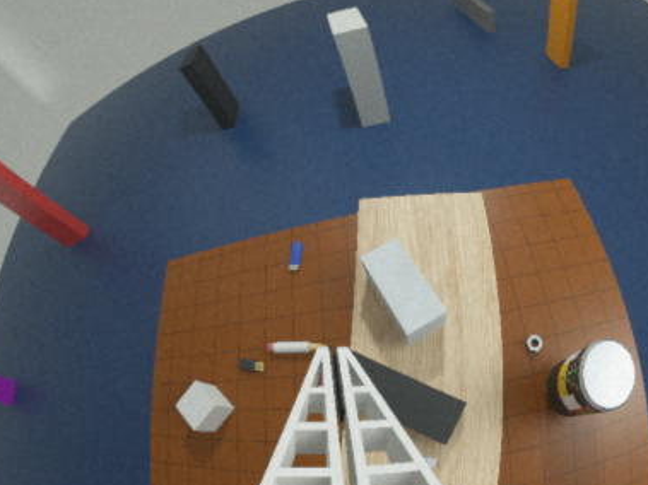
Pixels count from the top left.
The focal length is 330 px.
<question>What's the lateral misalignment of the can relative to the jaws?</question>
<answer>right 26.5 cm</answer>
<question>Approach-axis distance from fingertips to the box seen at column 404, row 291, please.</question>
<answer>24.7 cm</answer>
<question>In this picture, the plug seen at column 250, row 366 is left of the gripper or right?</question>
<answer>left</answer>
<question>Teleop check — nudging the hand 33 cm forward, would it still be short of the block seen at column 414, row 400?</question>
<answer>nope</answer>
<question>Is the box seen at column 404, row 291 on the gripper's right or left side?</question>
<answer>right</answer>
